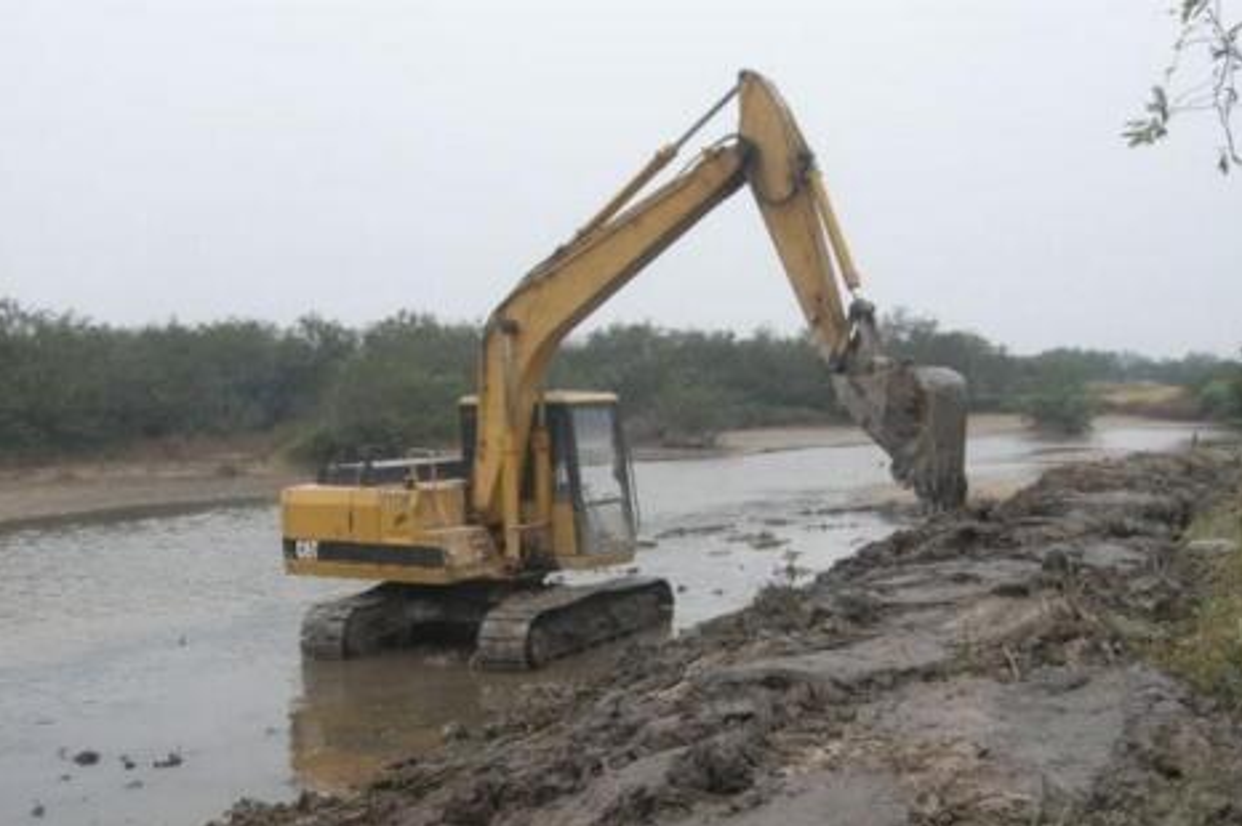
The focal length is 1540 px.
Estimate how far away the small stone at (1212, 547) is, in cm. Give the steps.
Edges: (1186, 546), (1237, 548)
True span: about 30.4 cm
Span in pixels = sqrt((1237 - 1186)^2 + (548 - 546)^2) = 51 px
Depth = focal length * true span / span in pixels = 1540 * 30.4 / 51 = 918.0 cm
